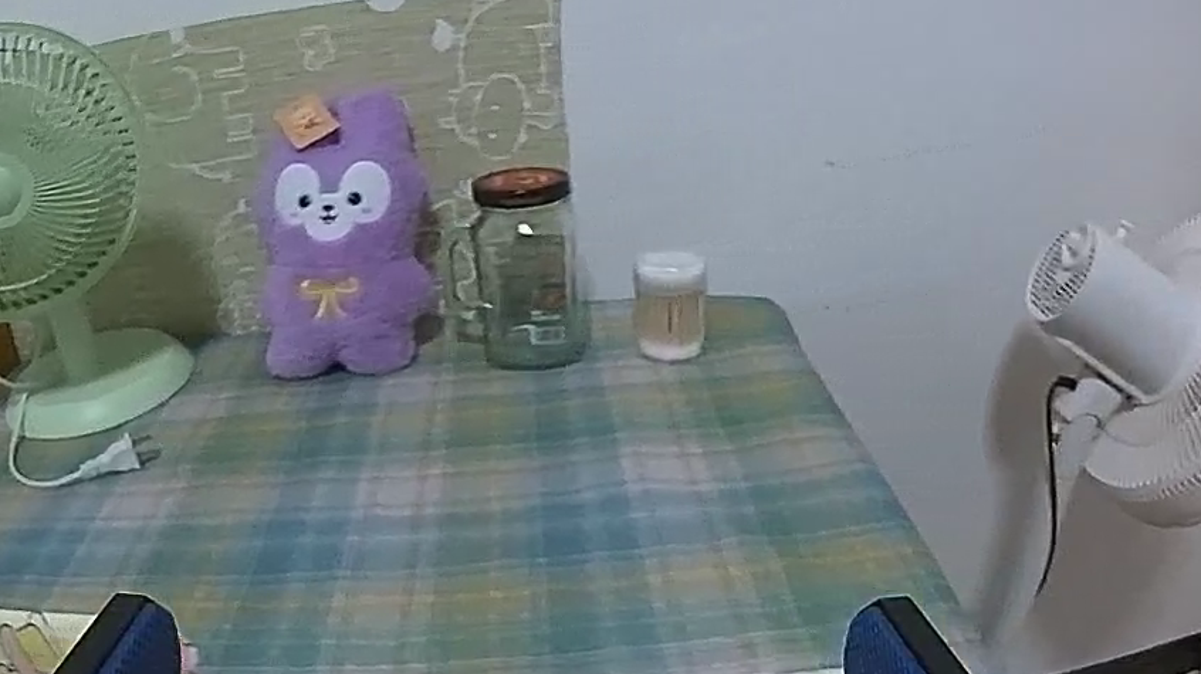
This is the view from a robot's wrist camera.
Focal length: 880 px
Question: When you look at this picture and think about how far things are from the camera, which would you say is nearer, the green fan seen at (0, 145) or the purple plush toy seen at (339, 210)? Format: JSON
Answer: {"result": "green fan"}

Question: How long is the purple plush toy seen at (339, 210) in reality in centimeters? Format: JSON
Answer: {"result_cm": 22.0}

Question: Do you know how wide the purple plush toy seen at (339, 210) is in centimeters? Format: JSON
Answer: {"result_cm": 12.5}

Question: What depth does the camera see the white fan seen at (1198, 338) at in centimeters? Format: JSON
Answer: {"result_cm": 56.5}

